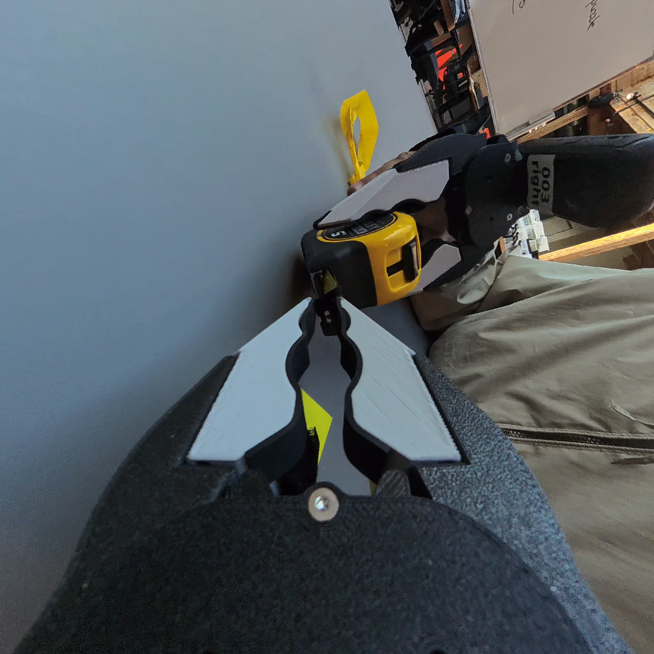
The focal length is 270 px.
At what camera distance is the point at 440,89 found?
4988 mm

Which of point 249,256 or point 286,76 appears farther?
point 286,76

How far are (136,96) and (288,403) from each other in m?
0.191

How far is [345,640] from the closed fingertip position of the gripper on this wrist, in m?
0.129

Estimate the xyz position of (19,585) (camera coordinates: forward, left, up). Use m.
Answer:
(0.090, 0.101, -0.085)

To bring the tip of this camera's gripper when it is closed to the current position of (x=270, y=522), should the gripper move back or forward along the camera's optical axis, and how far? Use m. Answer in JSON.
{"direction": "back", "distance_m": 0.104}

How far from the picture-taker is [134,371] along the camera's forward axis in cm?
12.7

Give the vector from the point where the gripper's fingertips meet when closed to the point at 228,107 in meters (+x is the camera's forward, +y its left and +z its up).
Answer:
(0.050, 0.073, 0.148)

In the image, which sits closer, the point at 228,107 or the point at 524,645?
the point at 524,645

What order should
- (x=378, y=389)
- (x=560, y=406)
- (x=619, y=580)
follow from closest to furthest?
1. (x=378, y=389)
2. (x=619, y=580)
3. (x=560, y=406)

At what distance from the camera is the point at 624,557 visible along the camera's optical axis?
0.712 feet

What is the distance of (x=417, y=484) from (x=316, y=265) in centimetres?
12.8

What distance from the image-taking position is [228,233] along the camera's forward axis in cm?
18.2

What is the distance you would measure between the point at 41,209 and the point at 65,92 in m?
0.061

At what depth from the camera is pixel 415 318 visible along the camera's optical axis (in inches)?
16.81

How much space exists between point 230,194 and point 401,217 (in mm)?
117

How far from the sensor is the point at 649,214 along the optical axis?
433.0 cm

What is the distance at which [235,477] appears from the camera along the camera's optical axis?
0.201ft

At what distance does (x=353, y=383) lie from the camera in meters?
0.092

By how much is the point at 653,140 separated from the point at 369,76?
0.497m

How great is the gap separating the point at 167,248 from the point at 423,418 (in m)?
0.152

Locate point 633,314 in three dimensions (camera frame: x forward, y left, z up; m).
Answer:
(0.313, -0.350, 0.015)

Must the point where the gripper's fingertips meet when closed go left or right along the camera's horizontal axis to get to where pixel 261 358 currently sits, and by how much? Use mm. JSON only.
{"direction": "left", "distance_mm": 22}

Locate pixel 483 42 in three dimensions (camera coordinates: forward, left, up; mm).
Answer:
(1272, -726, 1318)

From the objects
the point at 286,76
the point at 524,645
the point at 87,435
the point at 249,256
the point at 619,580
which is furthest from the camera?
the point at 286,76

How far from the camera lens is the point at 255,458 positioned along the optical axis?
6.4cm

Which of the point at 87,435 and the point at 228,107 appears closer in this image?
the point at 87,435
